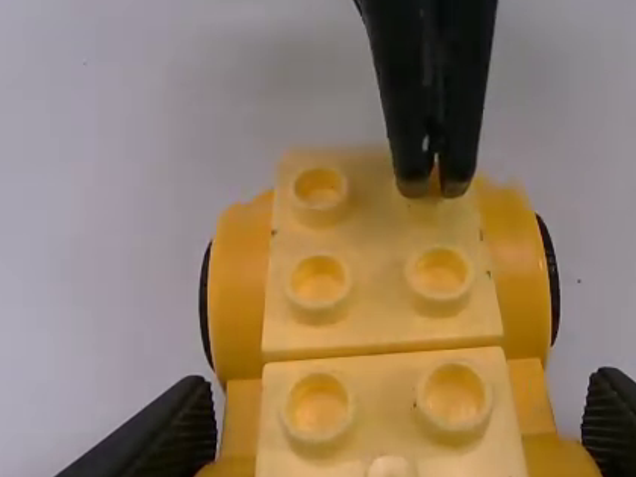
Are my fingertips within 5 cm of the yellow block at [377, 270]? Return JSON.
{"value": true}

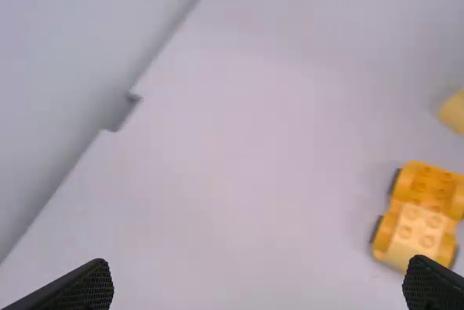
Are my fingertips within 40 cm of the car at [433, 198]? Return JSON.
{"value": true}

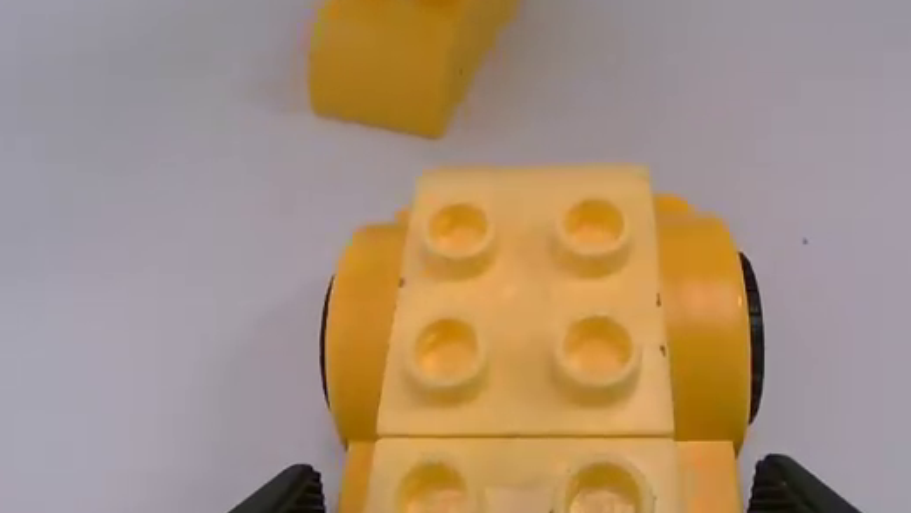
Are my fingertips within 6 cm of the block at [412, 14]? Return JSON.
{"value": false}

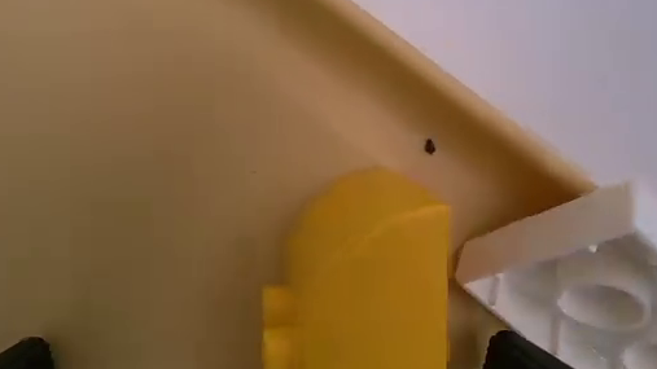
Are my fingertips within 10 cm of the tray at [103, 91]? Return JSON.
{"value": true}

